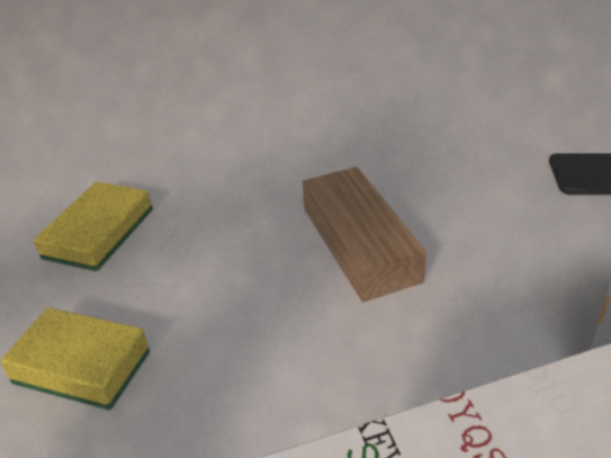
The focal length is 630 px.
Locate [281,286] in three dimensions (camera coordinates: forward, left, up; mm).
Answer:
(544, 20, -49)

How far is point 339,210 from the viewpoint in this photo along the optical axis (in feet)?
1.845

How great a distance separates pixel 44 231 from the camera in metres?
0.584

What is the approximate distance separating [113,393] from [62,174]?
0.331m

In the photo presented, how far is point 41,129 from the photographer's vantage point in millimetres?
785

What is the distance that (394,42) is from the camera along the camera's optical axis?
0.935m

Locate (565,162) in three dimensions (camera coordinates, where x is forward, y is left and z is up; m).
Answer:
(0.648, -0.270, 0.069)

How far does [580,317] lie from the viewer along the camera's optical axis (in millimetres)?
494

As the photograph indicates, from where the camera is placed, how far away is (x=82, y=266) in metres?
0.573

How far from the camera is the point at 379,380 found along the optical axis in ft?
1.512

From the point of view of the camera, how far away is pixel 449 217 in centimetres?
60.2

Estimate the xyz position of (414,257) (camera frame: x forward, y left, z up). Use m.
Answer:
(0.512, -0.089, -0.023)

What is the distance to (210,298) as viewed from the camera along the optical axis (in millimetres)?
537
